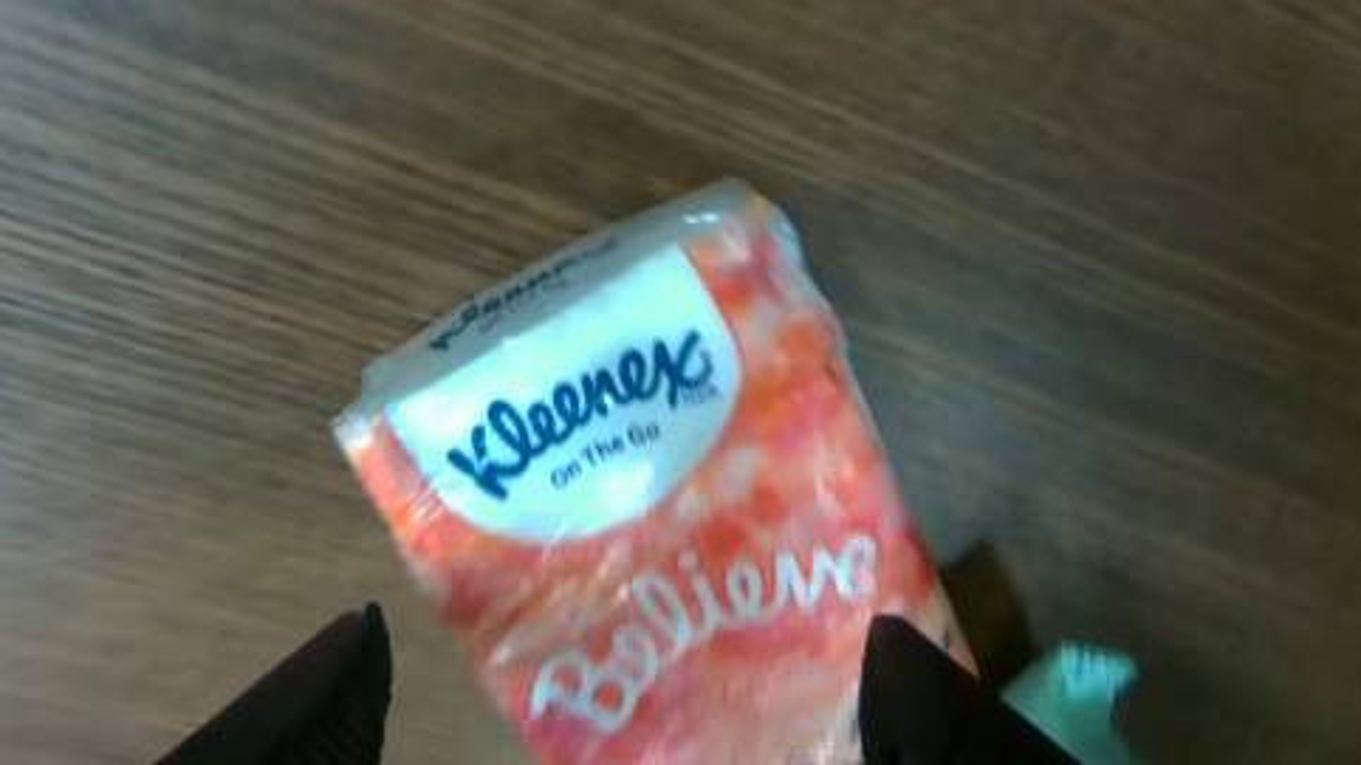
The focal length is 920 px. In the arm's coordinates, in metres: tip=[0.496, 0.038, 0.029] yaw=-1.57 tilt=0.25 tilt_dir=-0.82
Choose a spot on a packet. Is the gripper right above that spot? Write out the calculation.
Packet: at (611, 438)
Where the gripper would land: (604, 598)
Offset right in the image ≈ 0.001 m
Offset up in the image ≈ 0.019 m
Image right, in the arm's axes = (cos(yaw), sin(yaw)) = (cos(-1.57), sin(-1.57)) = (0.001, -1.000)
Image up, in the arm's axes = (-sin(yaw), cos(yaw)) = (1.000, 0.001)
Move = offset right × image right + offset up × image up = 0.001 × (0.001, -1.000) + 0.019 × (1.000, 0.001) = (0.019, -0.001) m
New position = tip + move = (0.496, 0.038) + (0.019, -0.001) = (0.515, 0.037) m
Distance to move = √(0.019² + (-0.001)²) = 0.019 m
Lined up (within 0.02 m)? 0.019 < 0.02, so yes
